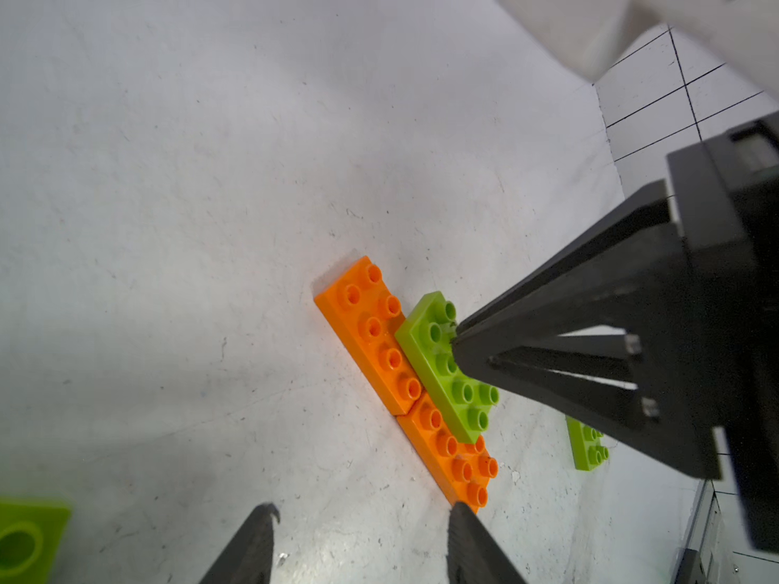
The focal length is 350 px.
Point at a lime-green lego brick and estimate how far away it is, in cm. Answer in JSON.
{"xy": [465, 397], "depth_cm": 16.3}
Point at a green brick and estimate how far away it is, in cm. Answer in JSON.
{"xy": [591, 454], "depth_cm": 26.3}
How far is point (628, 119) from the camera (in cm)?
55.0
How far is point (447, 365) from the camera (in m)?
0.160
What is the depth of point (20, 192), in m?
0.096
